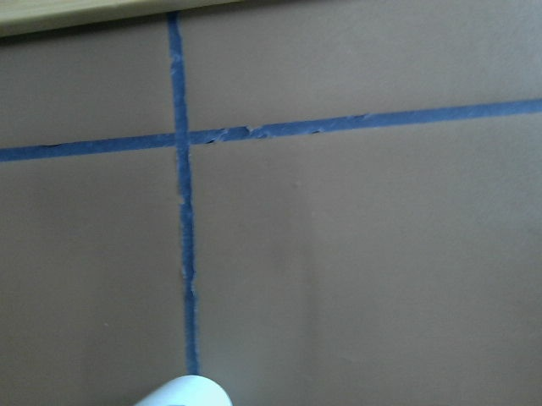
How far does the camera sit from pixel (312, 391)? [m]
0.270 meters
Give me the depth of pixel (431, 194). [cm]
28.1 centimeters
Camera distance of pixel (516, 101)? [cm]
28.6 centimeters
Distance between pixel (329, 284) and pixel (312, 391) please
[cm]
7.4 centimeters
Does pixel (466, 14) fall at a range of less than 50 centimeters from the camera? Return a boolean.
true
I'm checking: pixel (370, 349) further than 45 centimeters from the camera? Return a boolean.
false
